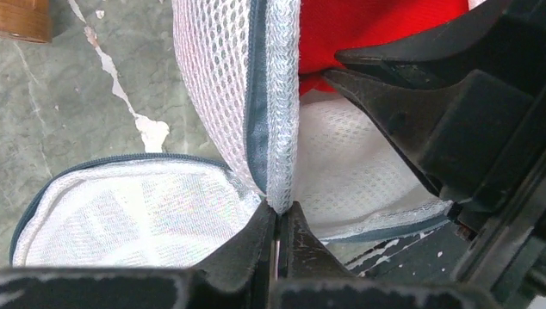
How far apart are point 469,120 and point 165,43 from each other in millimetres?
171

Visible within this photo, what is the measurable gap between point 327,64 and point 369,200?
7.1 centimetres

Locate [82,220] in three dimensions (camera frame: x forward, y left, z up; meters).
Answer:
(0.201, 0.100, -0.035)

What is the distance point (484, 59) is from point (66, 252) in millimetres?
211

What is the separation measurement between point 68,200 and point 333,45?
159mm

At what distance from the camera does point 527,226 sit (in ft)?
0.230

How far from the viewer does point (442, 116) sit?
0.081m

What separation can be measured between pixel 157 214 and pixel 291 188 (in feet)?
0.358

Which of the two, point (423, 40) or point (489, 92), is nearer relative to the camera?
point (489, 92)

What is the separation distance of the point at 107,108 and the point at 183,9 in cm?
10.7

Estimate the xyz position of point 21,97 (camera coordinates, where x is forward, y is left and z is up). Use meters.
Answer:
(0.194, 0.125, 0.028)

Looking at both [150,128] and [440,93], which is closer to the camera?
[440,93]

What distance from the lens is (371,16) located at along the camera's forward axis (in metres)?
0.194

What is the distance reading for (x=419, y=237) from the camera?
25.6cm

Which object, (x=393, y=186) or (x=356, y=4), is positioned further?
(x=356, y=4)

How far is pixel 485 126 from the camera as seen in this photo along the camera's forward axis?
0.072 metres

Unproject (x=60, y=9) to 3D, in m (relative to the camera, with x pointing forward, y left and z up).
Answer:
(0.192, 0.104, 0.072)

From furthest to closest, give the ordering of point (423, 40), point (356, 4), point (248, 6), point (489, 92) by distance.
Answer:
point (356, 4) → point (423, 40) → point (248, 6) → point (489, 92)

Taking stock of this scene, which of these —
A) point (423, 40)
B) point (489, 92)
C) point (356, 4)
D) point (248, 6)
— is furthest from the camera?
point (356, 4)

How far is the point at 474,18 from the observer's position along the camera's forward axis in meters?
0.097

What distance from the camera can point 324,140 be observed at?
0.546 feet

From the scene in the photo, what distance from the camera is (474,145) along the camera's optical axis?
0.240 feet

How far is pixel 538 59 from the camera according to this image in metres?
0.082
